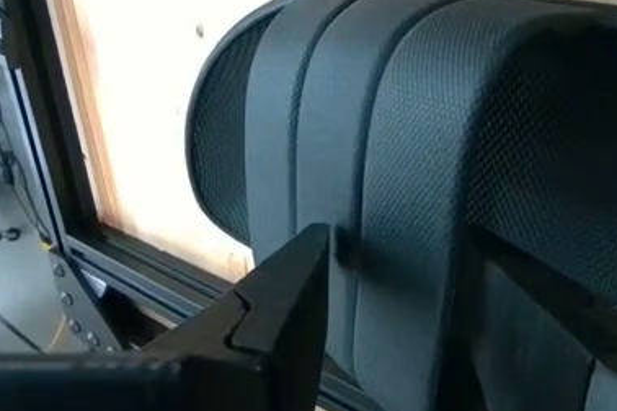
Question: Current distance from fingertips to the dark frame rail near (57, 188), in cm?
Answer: That's about 25.3 cm.

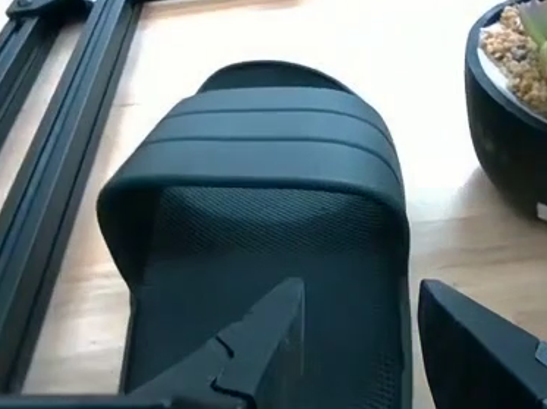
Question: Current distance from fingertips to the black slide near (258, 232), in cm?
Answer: That's about 6.6 cm.

